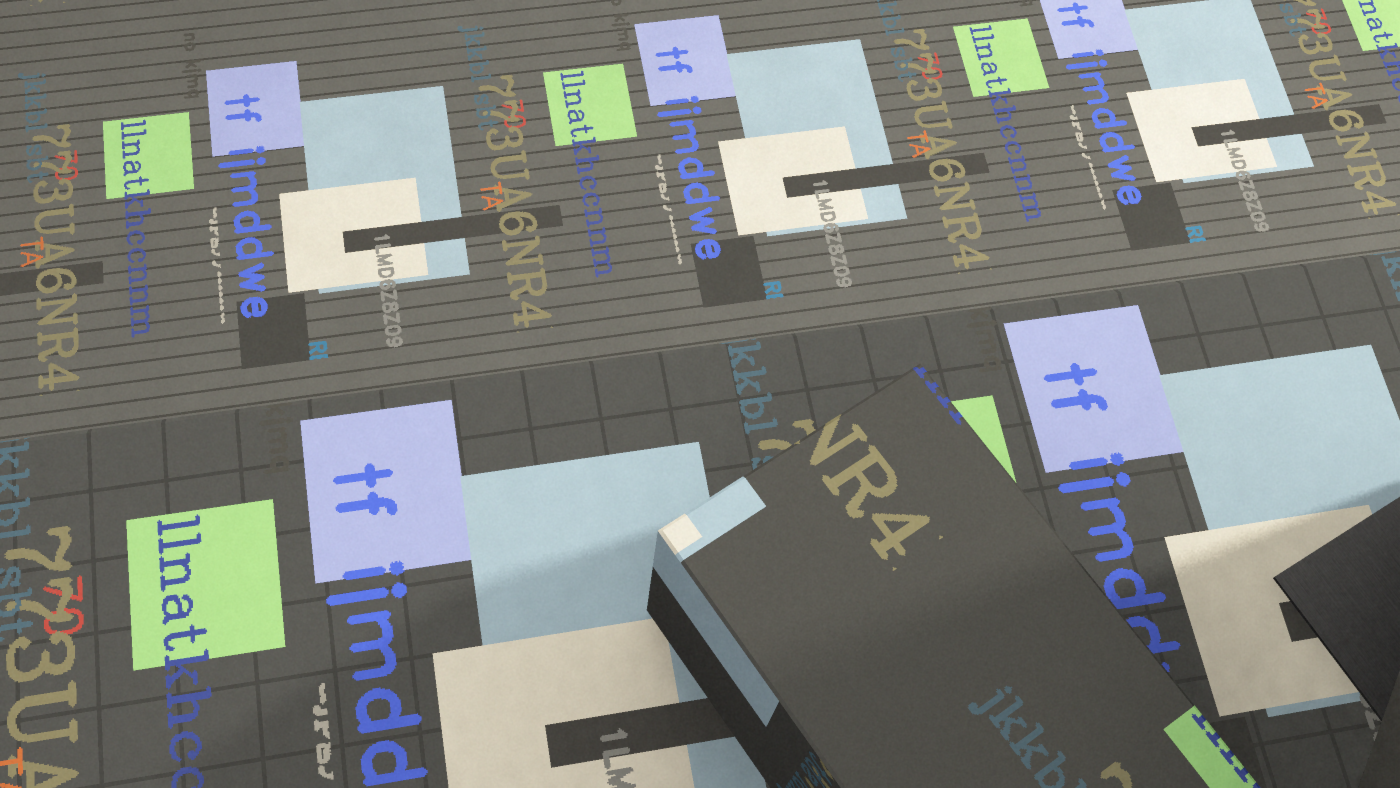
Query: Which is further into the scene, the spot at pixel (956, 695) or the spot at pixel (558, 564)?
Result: the spot at pixel (558, 564)
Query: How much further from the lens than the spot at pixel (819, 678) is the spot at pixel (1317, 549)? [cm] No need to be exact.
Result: 9 centimeters
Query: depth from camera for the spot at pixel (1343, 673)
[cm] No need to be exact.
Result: 44 centimeters
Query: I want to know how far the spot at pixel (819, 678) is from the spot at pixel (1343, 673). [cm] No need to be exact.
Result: 17 centimeters
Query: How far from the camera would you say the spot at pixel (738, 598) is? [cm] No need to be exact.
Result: 36 centimeters
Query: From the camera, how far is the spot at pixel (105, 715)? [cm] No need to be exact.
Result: 41 centimeters
